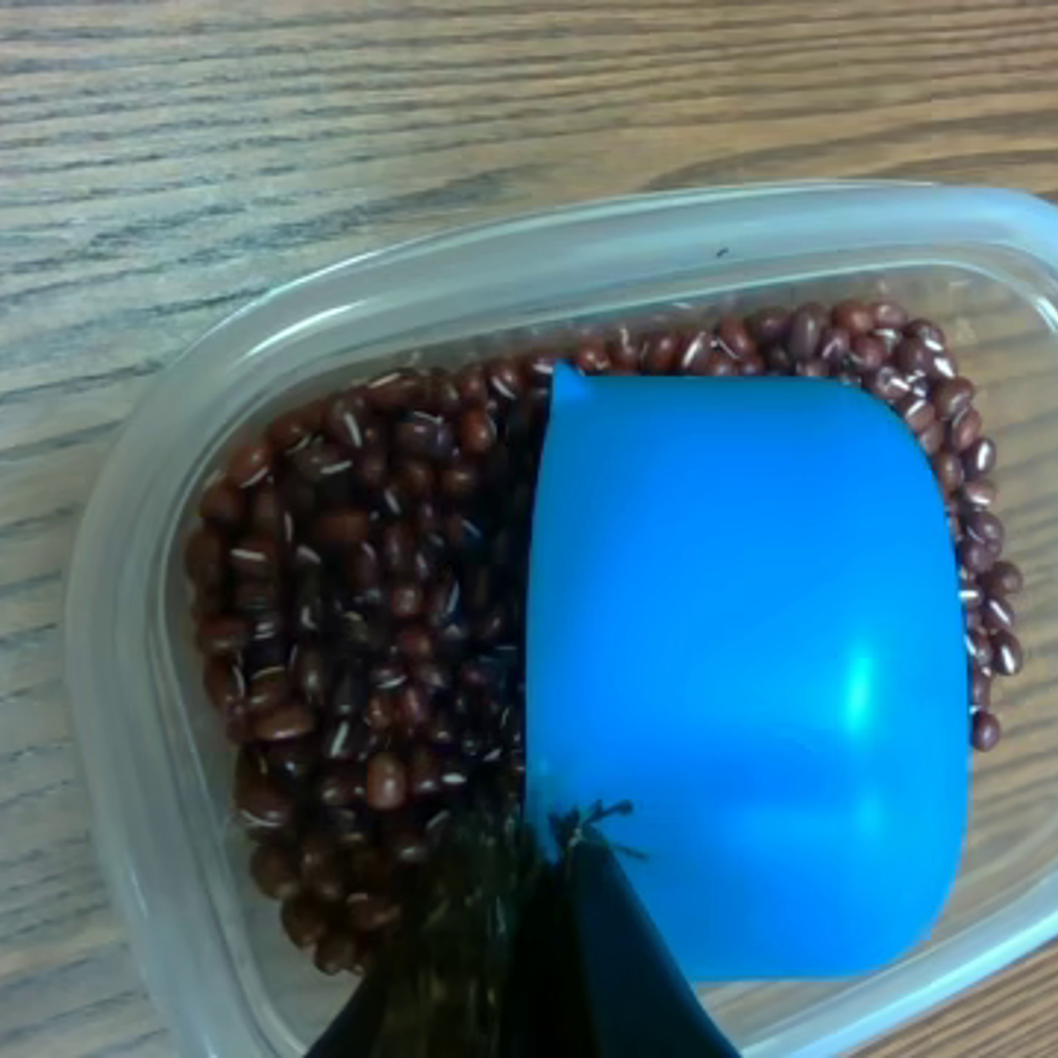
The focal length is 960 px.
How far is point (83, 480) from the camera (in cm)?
16.1
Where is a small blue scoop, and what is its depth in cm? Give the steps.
Pixel: (747, 650)
Opposite edges: (530, 674), (965, 674)
Apparent span = 965 - 530 = 435 px
Real span ~ 5.2 cm
Depth = focal length * real span / apparent span = 960 * 5.2 / 435 = 11.5 cm
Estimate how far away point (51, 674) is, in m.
0.16
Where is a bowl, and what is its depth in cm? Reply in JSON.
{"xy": [977, 254], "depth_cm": 14.2}
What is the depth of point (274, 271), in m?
0.17
